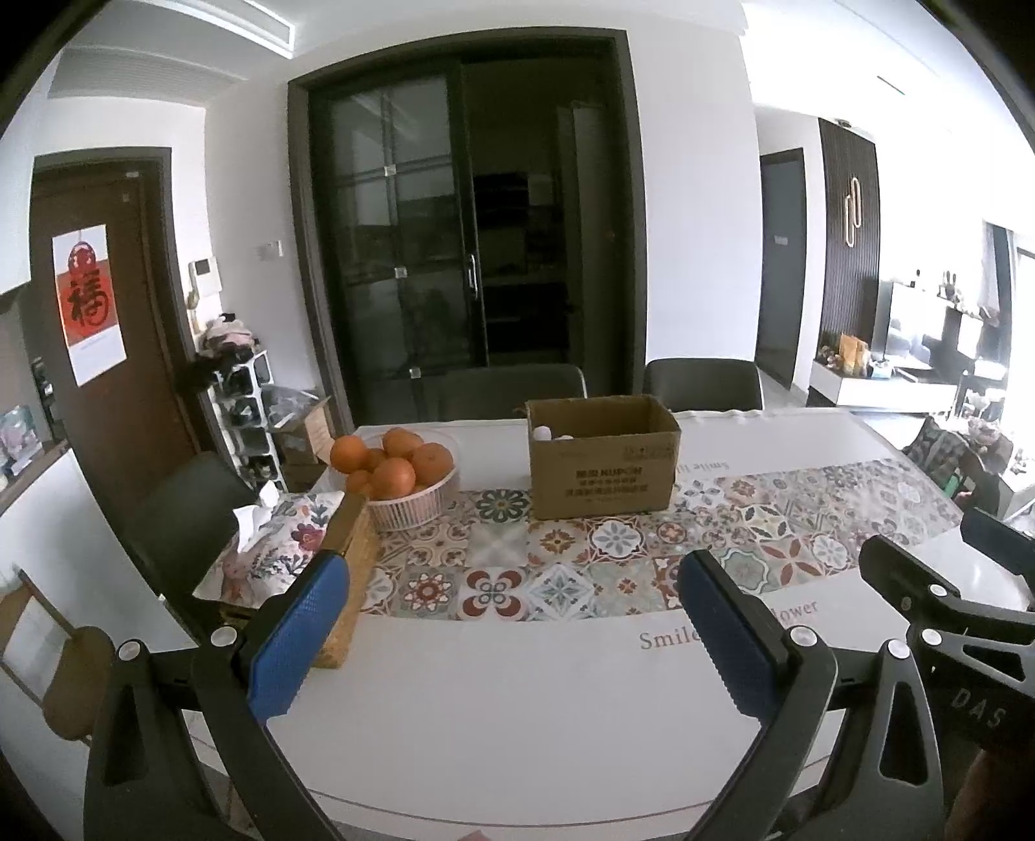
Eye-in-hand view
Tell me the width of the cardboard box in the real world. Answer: 233mm
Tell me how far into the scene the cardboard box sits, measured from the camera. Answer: 583mm
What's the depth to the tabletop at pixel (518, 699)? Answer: 375mm
